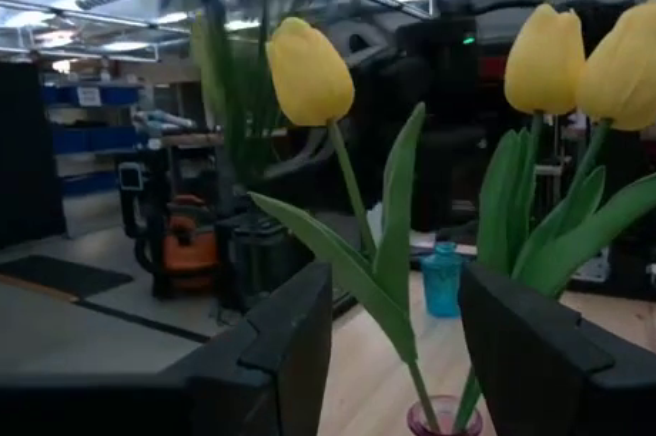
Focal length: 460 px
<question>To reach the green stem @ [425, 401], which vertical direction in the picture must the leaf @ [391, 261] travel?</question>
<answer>Down.</answer>
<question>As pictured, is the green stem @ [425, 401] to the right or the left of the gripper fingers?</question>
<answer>Right.</answer>
